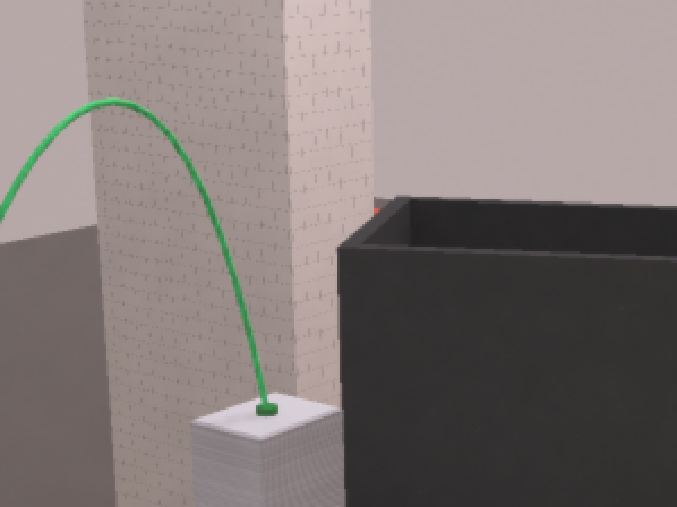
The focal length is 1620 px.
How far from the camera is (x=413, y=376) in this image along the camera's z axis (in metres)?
1.135

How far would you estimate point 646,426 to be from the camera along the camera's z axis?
3.617ft

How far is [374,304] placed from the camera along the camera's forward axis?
113.1 cm

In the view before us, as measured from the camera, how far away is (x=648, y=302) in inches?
42.66

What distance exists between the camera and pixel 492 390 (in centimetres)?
112.4
